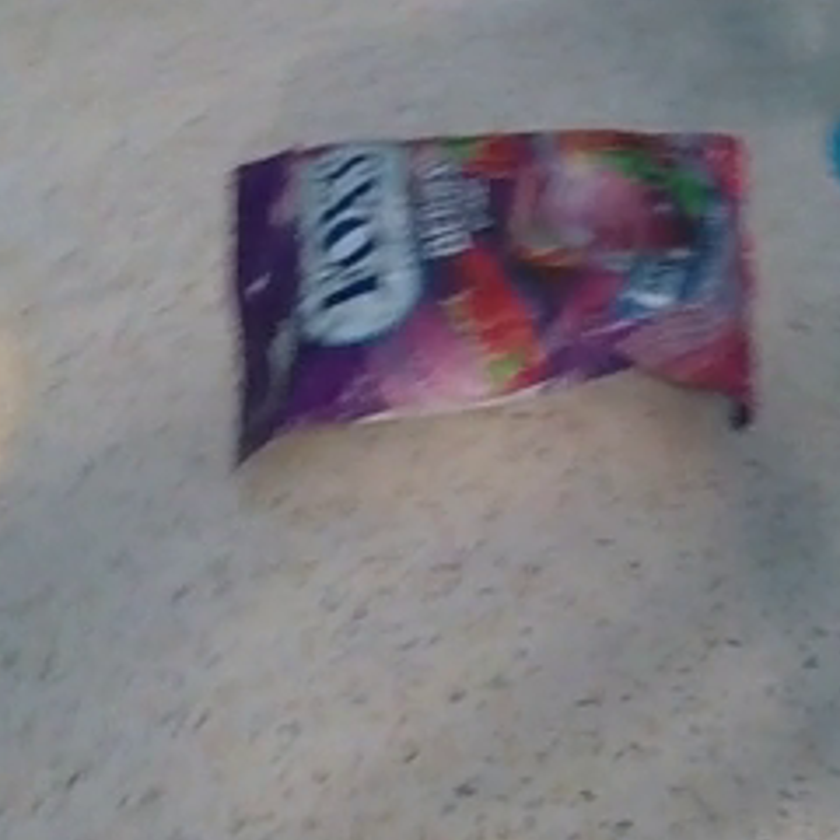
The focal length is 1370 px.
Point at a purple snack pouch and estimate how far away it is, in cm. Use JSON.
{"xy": [425, 274], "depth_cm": 37.6}
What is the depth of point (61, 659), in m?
0.337
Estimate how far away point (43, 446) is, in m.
0.377
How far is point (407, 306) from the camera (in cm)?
37.1
